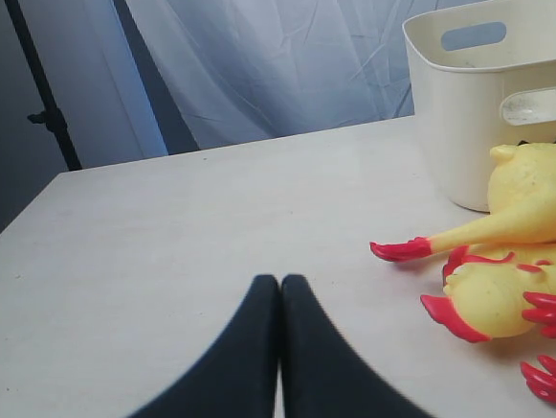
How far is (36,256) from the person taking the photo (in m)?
0.547

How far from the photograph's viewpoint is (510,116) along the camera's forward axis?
39.2 cm

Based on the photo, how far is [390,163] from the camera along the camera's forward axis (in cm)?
56.7

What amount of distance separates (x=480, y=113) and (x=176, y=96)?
0.699 m

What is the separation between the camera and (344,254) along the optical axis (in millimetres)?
441

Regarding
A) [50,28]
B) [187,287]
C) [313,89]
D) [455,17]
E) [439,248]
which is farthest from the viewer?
[50,28]

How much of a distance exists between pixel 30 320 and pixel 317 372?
44.9 centimetres

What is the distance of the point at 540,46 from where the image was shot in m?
0.546

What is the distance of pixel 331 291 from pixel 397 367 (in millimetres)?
89

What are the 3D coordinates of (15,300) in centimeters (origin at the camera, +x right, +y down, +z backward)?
(-26.3, 9.1, -48.2)

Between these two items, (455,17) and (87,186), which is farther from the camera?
(87,186)

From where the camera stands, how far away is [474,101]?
38.3cm

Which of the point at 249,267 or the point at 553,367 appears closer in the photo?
the point at 553,367

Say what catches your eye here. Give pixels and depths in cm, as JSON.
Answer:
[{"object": "dark stand", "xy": [55, 120], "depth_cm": 80.0}]

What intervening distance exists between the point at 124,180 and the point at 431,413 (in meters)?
0.518

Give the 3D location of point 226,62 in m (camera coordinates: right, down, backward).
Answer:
(-0.096, -0.272, -0.866)

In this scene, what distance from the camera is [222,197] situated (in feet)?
1.898

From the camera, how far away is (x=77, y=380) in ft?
1.235
